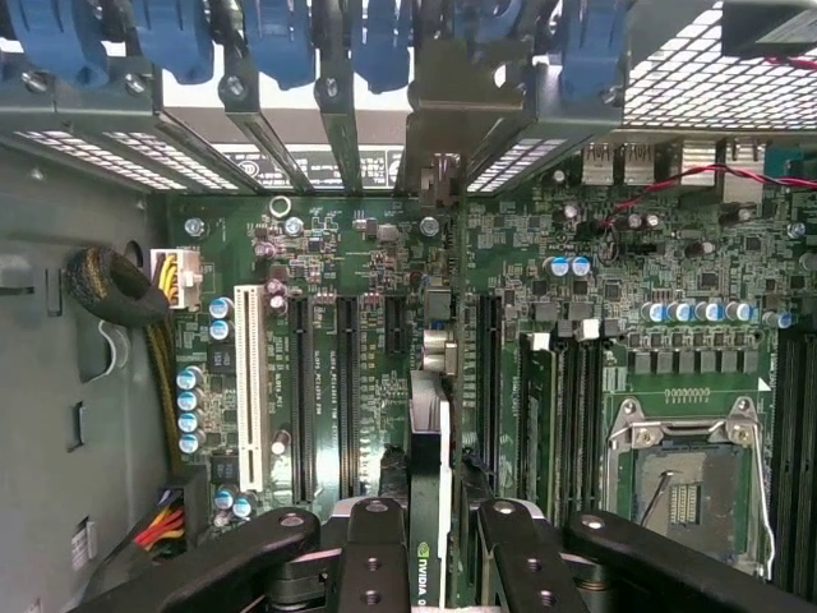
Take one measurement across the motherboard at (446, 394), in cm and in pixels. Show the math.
Real size ~ 27.2 cm
Endpoints: (179, 406), (776, 381)
Size in pixels = sqrt((776 - 179)**2 + (406 - 381)**2) = 598 px
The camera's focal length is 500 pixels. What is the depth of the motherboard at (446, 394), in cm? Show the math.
Depth = focal length * real size / size in pixels = 500 * 27.2 / 598 = 22.7 cm
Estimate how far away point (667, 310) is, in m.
0.228
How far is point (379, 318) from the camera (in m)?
0.221
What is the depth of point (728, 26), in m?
0.093
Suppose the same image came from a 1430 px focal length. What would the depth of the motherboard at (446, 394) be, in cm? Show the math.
Depth = focal length * real size / size in pixels = 1430 * 27.2 / 598 = 65.0 cm
